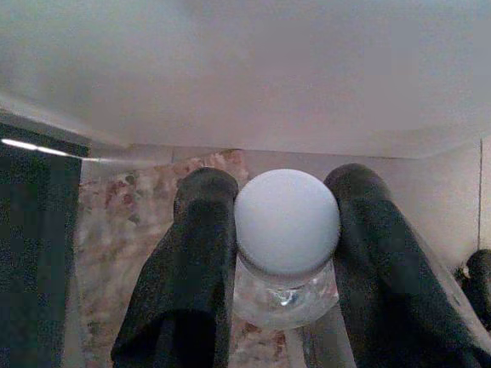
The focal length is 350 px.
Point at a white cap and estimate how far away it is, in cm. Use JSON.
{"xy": [286, 210], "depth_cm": 8.2}
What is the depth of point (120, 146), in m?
0.66
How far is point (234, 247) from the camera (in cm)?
7.4
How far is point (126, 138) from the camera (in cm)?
60.6
